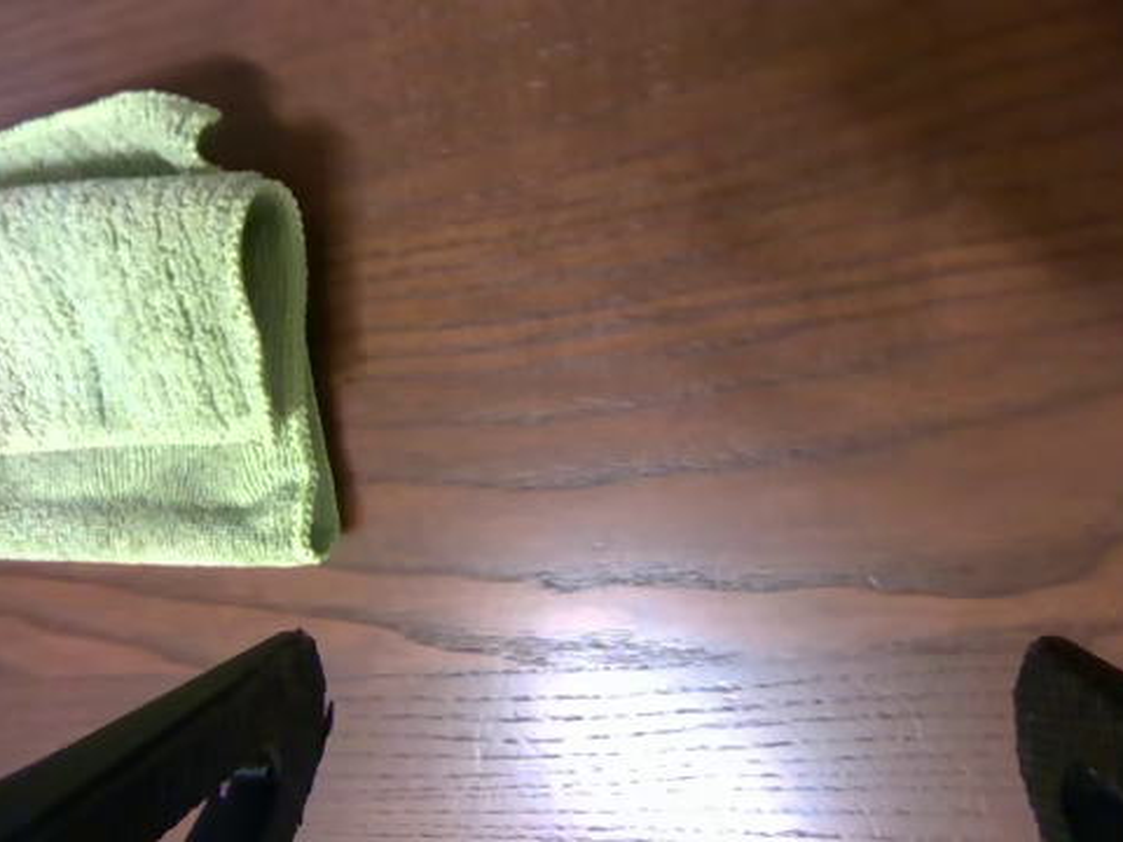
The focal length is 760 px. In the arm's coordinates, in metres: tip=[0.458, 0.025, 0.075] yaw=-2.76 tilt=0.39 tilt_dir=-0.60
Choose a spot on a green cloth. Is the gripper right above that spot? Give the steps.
Green cloth: at (122, 436)
Going straight down, the gripper lands at: (738, 537)
Offset right in the image ~ -0.159 m
Offset up in the image ~ 0.018 m
Image right, in the arm's axes = (cos(yaw), sin(yaw)) = (cos(-2.76), sin(-2.76)) = (-0.928, -0.372)
Image up, in the arm's axes = (-sin(yaw), cos(yaw)) = (0.372, -0.928)
Move = offset right * image right + offset up * image up = -0.159 * (-0.928, -0.372) + 0.018 * (0.372, -0.928) = (0.154, 0.042) m
Target = tip + move = (0.458, 0.025) + (0.154, 0.042) = (0.612, 0.067) m
Distance to move = sqrt(0.154**2 + 0.042**2) = 0.160 m
Lined up (within 0.02 m)? 0.160 >= 0.02, so no
